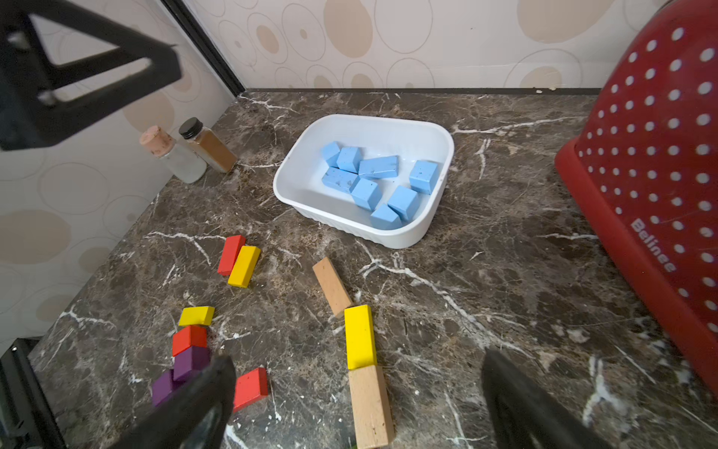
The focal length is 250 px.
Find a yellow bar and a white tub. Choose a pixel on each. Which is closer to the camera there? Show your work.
Yellow bar: pixel (357, 315), depth ~ 29.5 cm
White tub: pixel (410, 139), depth ~ 36.6 cm
Compare the depths: 29.5 < 36.6
Answer: yellow bar
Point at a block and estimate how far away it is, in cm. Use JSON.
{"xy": [243, 270], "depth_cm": 38.5}
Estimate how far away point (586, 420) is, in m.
0.207
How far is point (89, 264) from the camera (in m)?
0.580
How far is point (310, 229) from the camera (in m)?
0.399
